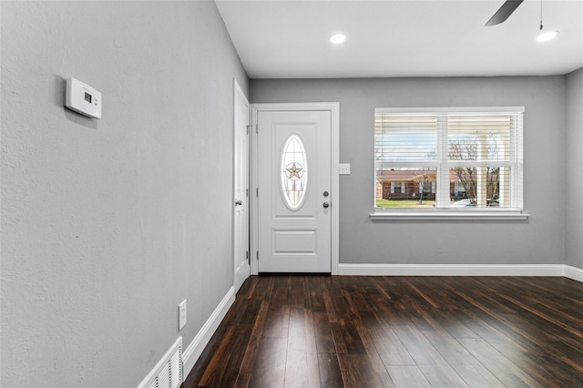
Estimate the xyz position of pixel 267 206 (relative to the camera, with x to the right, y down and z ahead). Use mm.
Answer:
(-299, 152, 3941)

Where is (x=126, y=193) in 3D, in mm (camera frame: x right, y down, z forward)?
(-607, -2, 1169)

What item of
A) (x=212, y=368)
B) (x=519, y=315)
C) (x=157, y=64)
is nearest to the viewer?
(x=157, y=64)

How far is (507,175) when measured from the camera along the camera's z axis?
12.9 ft

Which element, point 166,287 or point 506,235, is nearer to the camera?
point 166,287

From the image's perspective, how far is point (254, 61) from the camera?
11.2 ft

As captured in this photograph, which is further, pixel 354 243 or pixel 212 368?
pixel 354 243

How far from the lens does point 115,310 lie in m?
1.10

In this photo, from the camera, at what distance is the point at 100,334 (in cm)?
102

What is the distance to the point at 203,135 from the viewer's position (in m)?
2.09

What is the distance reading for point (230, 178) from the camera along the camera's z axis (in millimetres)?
2889

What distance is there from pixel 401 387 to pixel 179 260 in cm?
133

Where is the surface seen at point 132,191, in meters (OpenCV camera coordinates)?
(-0.60, -0.01, 1.21)

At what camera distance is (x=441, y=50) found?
3172mm

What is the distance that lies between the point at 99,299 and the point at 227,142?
6.28 feet

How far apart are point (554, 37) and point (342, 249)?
294 centimetres

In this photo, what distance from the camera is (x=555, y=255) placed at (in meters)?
3.87

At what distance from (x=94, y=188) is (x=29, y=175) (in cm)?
24

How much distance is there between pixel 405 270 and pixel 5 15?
13.2 ft

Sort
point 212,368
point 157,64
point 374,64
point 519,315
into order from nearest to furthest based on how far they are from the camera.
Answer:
point 157,64, point 212,368, point 519,315, point 374,64

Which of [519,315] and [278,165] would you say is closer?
[519,315]

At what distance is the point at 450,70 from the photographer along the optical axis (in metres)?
3.68

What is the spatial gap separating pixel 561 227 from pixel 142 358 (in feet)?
15.3
